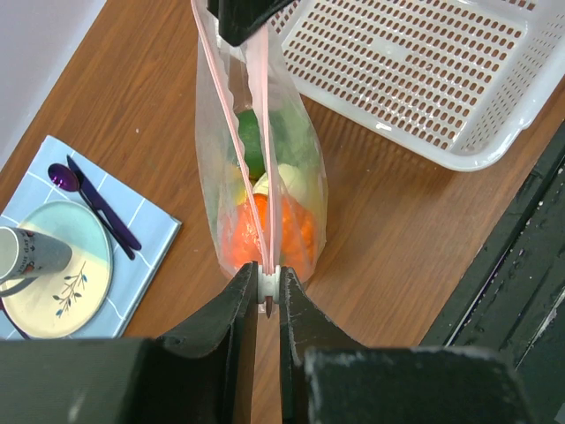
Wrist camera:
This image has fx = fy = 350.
The photo places the spot at (x=19, y=56) at a depth of 54 centimetres.
The spot at (x=19, y=56) lies at a distance from the spot at (x=298, y=337) of about 70 centimetres.
Out of the spot at (x=56, y=83) and the spot at (x=386, y=114), closest to the camera is the spot at (x=386, y=114).
Looking through the camera, the spot at (x=463, y=147) is about 39 centimetres away.
Of the spot at (x=254, y=406) and the spot at (x=298, y=337), the one farther from the camera is the spot at (x=254, y=406).
The depth of the spot at (x=470, y=124) is 40 centimetres.
As the crow flies, the spot at (x=254, y=406) to the spot at (x=463, y=147) is 40 centimetres.
